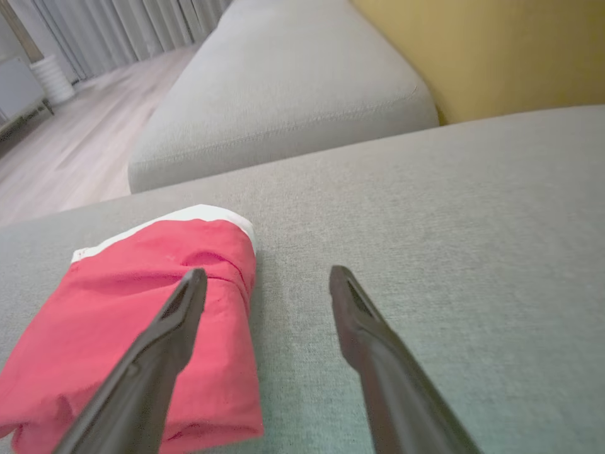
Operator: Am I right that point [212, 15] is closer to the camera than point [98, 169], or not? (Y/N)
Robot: N
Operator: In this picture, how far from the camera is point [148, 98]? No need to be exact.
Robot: The estimated depth of point [148, 98] from the camera is 209 centimeters.
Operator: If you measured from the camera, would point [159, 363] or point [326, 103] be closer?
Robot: Out of point [159, 363] and point [326, 103], closest to the camera is point [159, 363].
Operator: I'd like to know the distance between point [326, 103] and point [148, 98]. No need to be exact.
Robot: A string stretched from point [326, 103] to point [148, 98] would measure 204 centimeters.
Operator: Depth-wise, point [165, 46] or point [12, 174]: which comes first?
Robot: Of point [165, 46] and point [12, 174], nearest the camera position is point [12, 174].
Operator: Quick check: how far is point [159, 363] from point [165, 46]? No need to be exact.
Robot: Straight-line distance, point [159, 363] to point [165, 46]: 388 centimeters.
